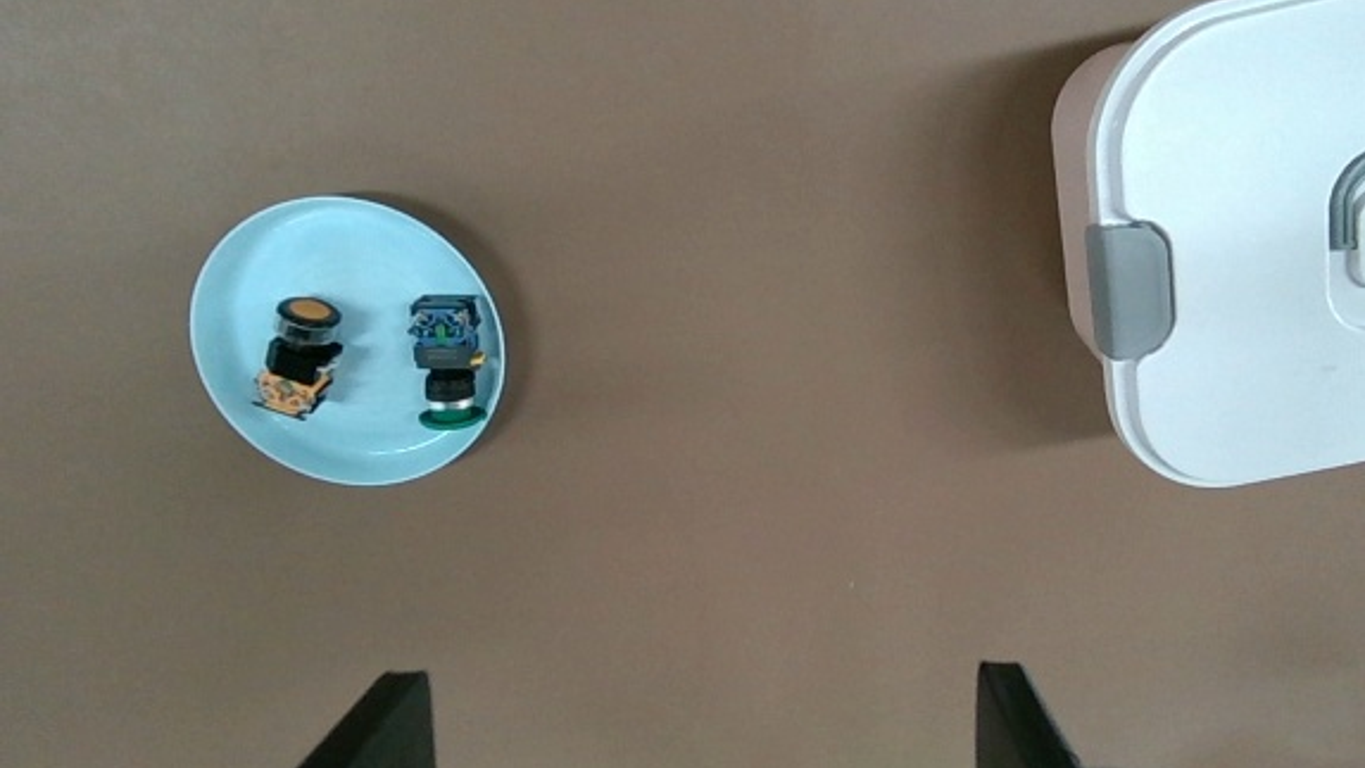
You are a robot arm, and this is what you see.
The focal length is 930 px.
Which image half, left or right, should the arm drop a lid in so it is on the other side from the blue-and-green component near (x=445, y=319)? right
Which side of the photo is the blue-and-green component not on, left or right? right
